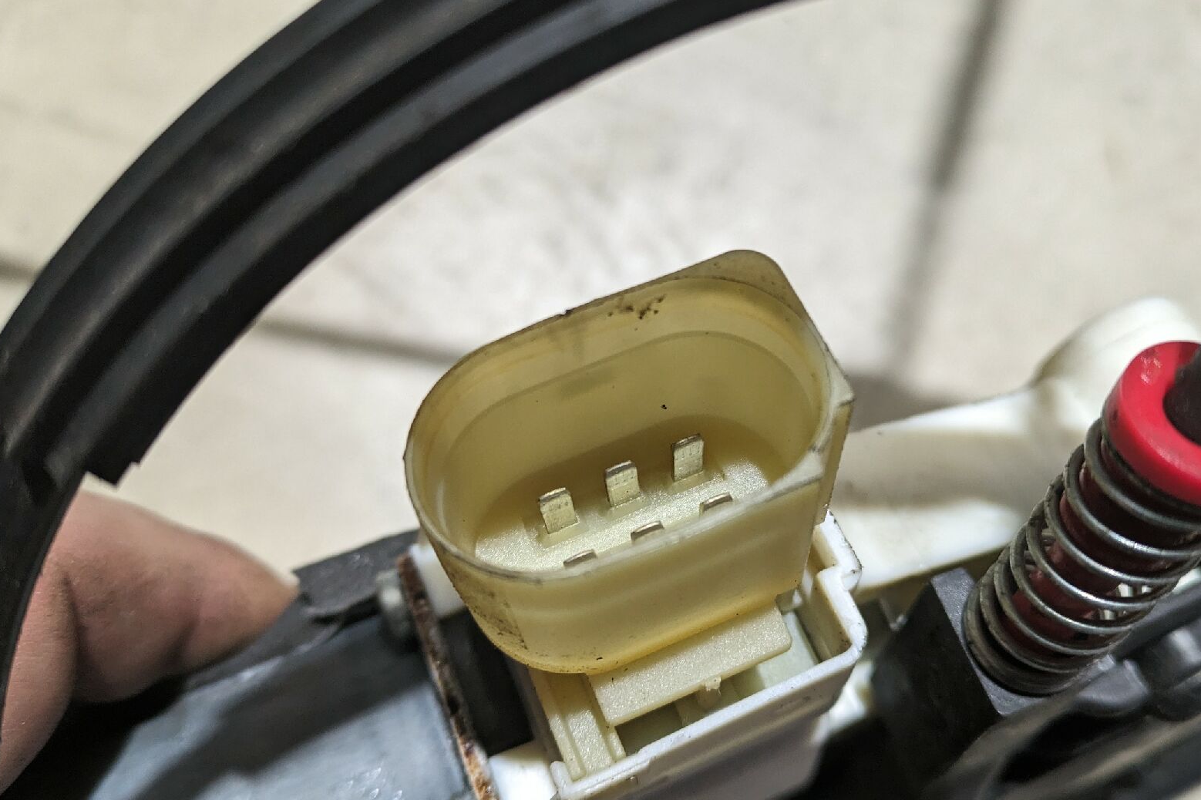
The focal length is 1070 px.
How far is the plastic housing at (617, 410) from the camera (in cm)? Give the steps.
Endpoints: (437, 556), (845, 382)
True span ~ 3.7 cm
Span in pixels = sqrt((845 - 437)**2 + (556 - 382)**2) = 444 px
Distance from the camera = focal length * true span / span in pixels = 1070 * 3.7 / 444 = 8.9 cm
